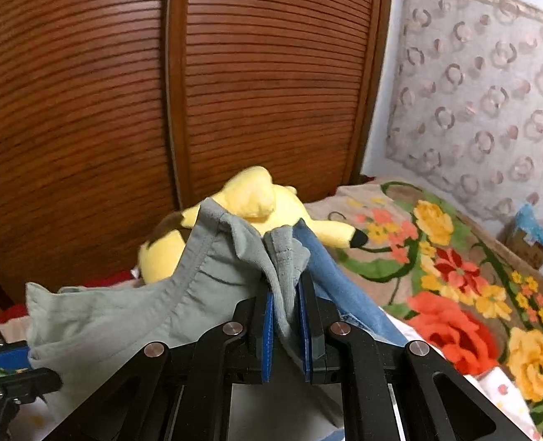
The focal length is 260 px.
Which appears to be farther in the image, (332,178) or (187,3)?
(332,178)

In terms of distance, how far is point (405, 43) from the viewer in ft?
4.402

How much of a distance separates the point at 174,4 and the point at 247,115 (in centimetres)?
37.4

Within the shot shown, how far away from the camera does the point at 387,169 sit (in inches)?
74.99

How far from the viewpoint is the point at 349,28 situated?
2.244 feet

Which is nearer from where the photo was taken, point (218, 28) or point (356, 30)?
point (218, 28)

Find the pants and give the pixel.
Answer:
[129, 304]

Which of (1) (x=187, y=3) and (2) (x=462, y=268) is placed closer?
(1) (x=187, y=3)

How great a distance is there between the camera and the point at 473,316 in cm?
51.9

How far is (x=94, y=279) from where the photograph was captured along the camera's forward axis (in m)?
0.672

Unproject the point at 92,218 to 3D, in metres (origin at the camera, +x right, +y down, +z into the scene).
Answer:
(-0.487, -0.005, 0.588)

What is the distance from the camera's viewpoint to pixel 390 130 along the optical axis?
175.0cm

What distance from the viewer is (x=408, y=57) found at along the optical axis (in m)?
1.376

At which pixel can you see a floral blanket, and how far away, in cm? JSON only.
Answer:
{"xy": [473, 284], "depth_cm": 61.2}

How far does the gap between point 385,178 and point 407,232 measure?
35.2 centimetres

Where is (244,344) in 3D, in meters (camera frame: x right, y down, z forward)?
(-0.008, 0.038, 0.074)

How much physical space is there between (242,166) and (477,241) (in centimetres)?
91.9

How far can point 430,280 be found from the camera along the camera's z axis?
615 millimetres

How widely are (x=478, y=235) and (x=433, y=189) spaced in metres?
0.896
